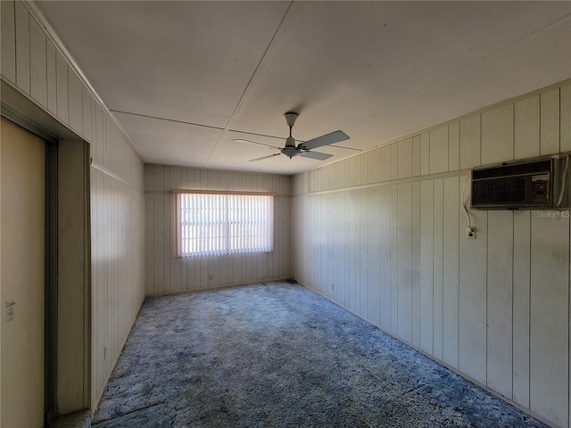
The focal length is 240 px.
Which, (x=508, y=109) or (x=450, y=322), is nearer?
(x=508, y=109)

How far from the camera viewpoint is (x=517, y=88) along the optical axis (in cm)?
182

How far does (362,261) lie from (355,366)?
152 centimetres

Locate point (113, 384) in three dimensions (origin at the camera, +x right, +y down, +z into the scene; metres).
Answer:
(-1.59, 1.58, 2.26)

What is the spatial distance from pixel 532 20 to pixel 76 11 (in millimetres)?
2170

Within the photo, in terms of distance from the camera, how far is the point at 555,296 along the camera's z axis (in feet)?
5.93

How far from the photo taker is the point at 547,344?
184cm

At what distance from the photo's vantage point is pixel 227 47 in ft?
4.53

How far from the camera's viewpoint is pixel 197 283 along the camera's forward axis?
199 inches

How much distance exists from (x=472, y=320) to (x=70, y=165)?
12.0 ft

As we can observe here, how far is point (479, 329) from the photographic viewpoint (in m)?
2.27

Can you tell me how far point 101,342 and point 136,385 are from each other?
0.54 m

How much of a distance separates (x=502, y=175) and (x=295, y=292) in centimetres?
383

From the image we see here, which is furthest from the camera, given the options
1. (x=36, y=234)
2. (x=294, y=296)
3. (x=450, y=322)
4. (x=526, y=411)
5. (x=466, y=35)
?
(x=294, y=296)

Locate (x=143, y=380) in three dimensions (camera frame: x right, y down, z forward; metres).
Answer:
(-1.36, 1.59, 2.33)

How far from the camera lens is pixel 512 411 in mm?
1972

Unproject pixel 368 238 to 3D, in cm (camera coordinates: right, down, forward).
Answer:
(123, 36, 362)

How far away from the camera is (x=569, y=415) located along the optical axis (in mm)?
1727

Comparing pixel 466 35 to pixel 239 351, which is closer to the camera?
pixel 466 35

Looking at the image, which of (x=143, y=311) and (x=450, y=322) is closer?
(x=450, y=322)

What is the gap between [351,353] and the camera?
2795 millimetres

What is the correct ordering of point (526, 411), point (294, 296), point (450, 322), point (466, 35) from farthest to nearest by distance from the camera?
point (294, 296), point (450, 322), point (526, 411), point (466, 35)

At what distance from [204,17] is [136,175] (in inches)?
134
